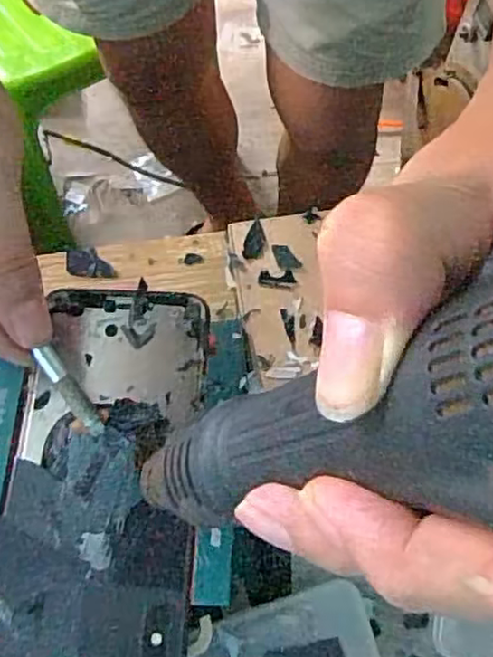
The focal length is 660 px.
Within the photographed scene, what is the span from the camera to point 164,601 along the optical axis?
0.26m

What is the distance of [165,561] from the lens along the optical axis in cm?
26.7

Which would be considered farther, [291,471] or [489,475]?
[291,471]

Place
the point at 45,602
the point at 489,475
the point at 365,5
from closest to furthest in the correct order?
the point at 489,475, the point at 45,602, the point at 365,5

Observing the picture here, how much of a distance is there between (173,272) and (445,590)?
28.1cm

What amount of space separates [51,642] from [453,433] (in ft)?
0.69

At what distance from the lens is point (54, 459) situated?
0.28m

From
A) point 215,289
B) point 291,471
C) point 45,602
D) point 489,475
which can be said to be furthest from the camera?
point 215,289

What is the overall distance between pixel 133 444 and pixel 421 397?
18.3cm

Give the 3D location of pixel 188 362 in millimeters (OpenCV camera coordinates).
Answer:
(-25, 14, 293)

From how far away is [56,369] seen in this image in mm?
266

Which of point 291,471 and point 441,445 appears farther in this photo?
point 291,471

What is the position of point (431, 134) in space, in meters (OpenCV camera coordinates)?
(0.300, -0.314, 1.027)

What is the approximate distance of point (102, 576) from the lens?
0.27 meters

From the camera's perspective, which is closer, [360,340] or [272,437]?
[360,340]

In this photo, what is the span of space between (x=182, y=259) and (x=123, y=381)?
10.9 cm

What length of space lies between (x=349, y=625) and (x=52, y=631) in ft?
0.39

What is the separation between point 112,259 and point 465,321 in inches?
11.61

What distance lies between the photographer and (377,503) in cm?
13.0

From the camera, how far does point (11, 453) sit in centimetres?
27.9

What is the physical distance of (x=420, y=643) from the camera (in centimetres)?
30.6

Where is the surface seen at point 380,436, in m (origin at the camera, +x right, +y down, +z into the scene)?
(0.025, 0.019, 0.122)

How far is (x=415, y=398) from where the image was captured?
0.11 meters
